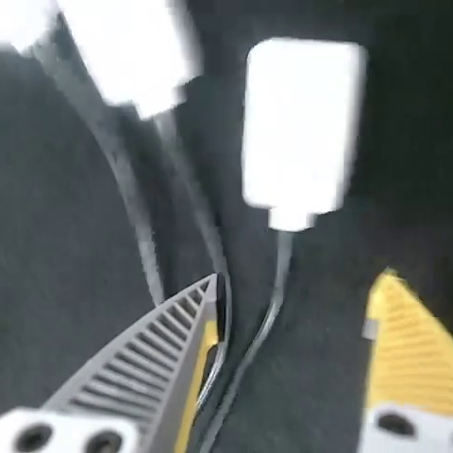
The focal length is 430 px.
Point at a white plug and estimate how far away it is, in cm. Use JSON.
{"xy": [304, 84], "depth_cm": 12.8}
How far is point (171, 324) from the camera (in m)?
0.106
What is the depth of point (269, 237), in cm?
16.2
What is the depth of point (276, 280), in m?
0.165
